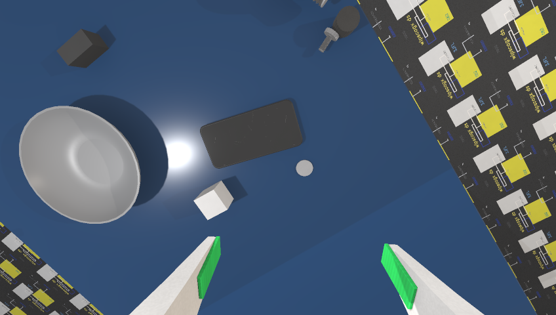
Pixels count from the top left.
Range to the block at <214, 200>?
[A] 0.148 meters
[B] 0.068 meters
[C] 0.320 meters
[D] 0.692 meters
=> C
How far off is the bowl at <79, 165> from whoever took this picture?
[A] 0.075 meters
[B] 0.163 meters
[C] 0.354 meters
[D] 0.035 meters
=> C
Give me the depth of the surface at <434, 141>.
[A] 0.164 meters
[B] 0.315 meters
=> B
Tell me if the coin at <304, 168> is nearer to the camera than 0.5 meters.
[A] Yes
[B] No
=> A
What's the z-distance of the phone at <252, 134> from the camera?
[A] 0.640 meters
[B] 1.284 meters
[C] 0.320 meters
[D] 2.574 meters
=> C
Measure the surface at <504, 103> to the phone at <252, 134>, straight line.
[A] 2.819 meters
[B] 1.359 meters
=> B
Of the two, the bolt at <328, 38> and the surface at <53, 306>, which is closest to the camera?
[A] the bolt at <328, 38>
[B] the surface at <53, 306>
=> A
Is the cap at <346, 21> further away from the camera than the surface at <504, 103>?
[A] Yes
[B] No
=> B
